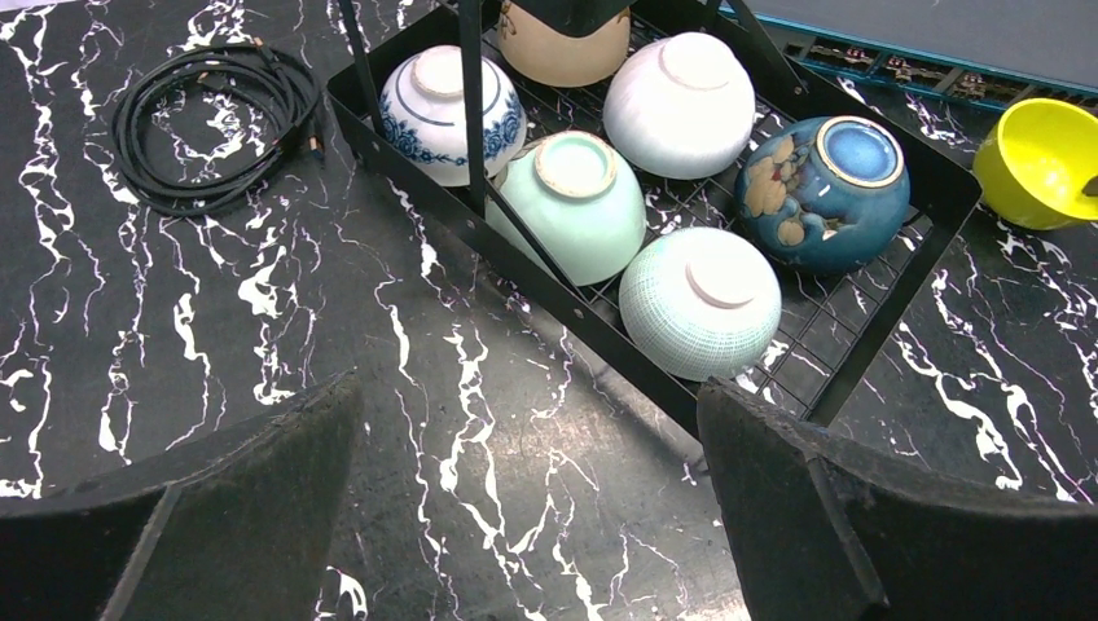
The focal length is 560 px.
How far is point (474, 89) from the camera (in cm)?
26.6
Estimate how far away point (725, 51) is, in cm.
40.7
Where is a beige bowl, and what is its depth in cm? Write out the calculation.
Pixel: (562, 61)
Edge pixels: (500, 42), (627, 50)
Size in pixels = sqrt((627 - 500)^2 + (50 - 42)^2) = 127 px
Actual size ≈ 10.6 cm
Distance from the camera = focal length * actual size / size in pixels = 560 * 10.6 / 127 = 46.7 cm
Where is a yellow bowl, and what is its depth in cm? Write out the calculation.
Pixel: (1042, 201)
Edge pixels: (1035, 98), (1035, 229)
Size in pixels = 229 - 98 = 131 px
Actual size ≈ 10.9 cm
Distance from the camera = focal length * actual size / size in pixels = 560 * 10.9 / 131 = 46.6 cm
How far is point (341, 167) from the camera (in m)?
0.46
